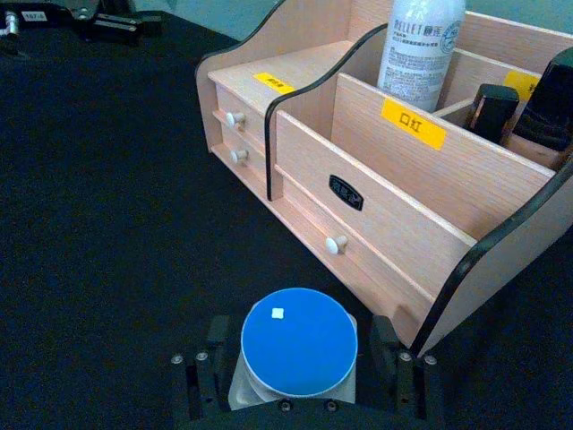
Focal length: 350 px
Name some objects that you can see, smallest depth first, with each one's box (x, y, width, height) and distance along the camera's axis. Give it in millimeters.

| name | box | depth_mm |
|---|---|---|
| wooden desktop organizer | [196, 0, 377, 354] | 178 |
| white spray bottle | [378, 0, 88, 112] | 210 |

